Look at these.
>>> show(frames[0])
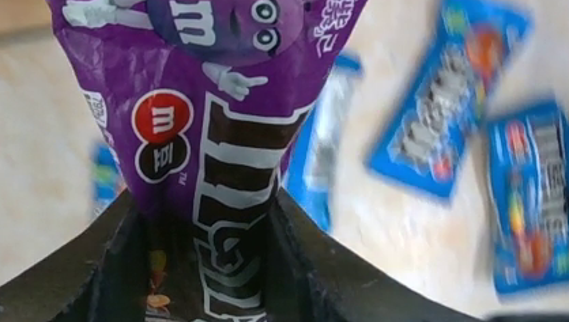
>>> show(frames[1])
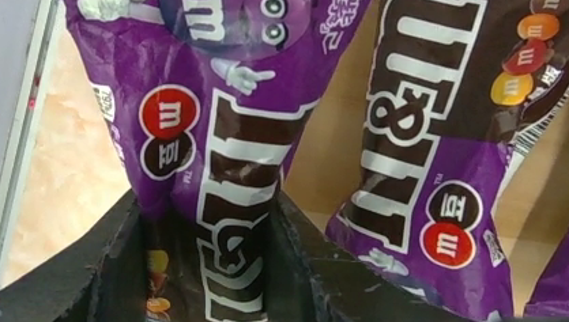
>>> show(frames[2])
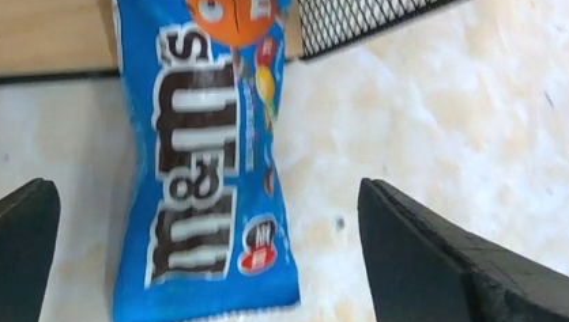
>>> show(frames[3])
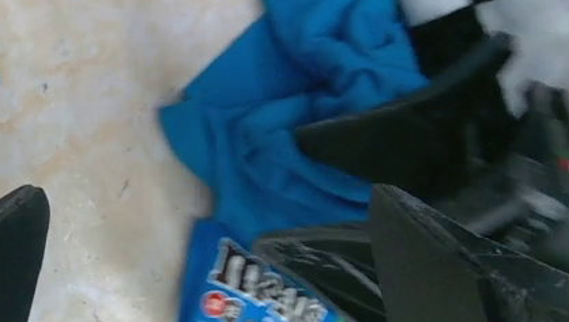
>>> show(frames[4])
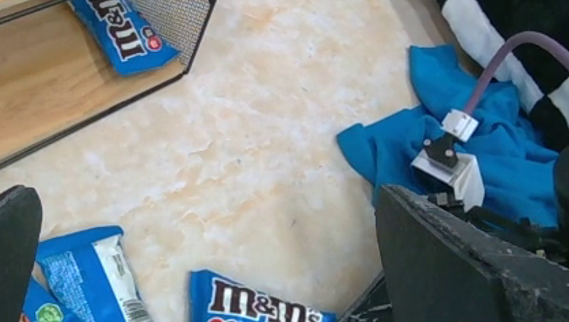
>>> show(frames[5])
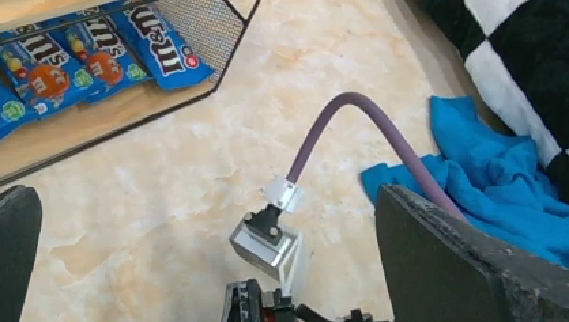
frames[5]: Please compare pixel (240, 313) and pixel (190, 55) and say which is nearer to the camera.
Pixel (240, 313)
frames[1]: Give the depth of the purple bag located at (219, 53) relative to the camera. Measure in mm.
98 mm
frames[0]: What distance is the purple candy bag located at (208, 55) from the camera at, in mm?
97 mm
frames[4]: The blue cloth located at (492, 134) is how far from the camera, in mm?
543 mm
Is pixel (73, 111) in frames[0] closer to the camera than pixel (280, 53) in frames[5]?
Yes
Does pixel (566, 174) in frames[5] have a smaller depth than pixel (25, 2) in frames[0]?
No
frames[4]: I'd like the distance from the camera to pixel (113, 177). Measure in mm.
446 mm
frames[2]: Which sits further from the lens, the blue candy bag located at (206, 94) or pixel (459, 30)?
Pixel (459, 30)
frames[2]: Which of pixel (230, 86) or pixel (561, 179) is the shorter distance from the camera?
Pixel (230, 86)
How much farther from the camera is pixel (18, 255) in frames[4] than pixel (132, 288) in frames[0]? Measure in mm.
23 mm
